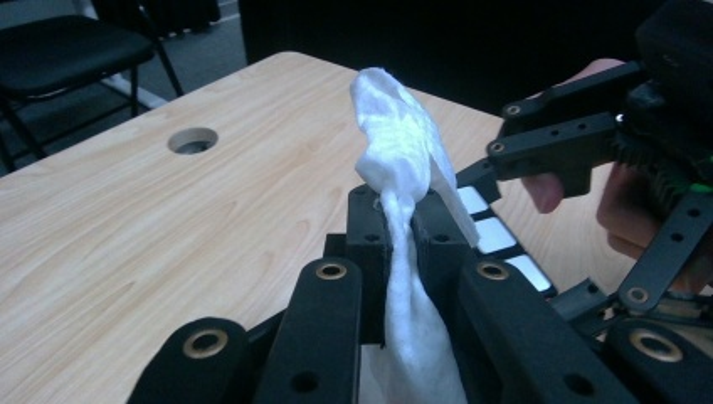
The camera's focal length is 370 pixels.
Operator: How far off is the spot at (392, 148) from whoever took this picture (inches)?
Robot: I'd estimate 3.9 inches.
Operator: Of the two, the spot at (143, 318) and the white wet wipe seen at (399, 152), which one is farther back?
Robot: The spot at (143, 318) is further away.
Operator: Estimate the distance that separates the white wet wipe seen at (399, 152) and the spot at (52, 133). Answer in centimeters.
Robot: Estimated: 166.4 centimeters.
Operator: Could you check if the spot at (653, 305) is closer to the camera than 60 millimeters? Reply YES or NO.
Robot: NO
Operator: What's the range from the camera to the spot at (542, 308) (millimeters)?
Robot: Its depth is about 61 millimeters.
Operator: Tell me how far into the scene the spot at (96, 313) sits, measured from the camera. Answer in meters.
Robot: Somewhere near 0.234 meters.
